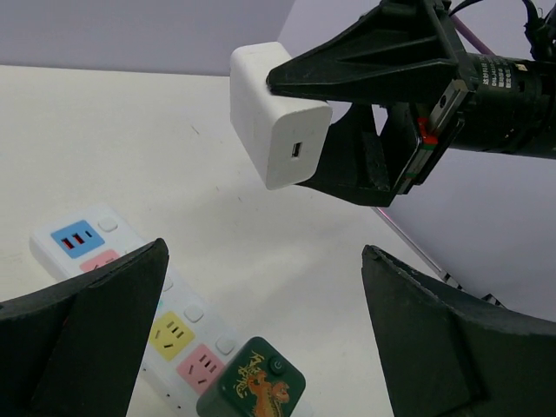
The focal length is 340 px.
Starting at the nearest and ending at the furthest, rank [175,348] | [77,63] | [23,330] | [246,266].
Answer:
[23,330], [175,348], [246,266], [77,63]

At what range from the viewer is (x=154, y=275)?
136mm

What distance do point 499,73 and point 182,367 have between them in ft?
1.007

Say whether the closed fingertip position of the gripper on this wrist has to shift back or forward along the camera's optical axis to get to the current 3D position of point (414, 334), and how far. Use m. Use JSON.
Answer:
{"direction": "back", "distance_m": 0.058}

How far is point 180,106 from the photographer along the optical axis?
0.603 m

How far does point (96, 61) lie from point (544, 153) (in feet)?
2.008

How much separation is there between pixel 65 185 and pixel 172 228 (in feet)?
0.423

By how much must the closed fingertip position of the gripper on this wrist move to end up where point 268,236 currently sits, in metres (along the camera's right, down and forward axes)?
(-0.005, 0.019, 0.335)

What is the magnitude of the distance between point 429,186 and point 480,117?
514mm

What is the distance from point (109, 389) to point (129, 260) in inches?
1.59

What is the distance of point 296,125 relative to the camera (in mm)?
160

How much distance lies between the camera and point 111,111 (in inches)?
20.06

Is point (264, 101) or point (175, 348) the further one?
point (175, 348)

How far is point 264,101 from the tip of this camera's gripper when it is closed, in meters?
0.069

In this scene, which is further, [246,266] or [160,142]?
[160,142]

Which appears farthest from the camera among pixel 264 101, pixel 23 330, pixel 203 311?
pixel 203 311

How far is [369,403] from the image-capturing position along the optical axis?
1.235ft

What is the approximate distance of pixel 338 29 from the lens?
699 millimetres

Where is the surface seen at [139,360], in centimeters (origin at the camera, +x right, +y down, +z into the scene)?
(-5.0, 5.5, 12.3)

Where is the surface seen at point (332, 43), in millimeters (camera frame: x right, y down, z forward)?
(28, -83, 167)

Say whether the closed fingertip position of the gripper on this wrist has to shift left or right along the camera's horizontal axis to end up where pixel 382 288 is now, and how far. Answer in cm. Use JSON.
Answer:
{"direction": "right", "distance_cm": 4.3}

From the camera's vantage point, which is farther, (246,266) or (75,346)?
(246,266)

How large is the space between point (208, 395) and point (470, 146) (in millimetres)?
245

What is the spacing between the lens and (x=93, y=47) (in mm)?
529

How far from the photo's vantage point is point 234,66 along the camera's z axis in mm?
178

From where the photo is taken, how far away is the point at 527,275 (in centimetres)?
60.1

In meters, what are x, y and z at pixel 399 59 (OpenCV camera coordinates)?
(0.059, -0.073, 0.162)
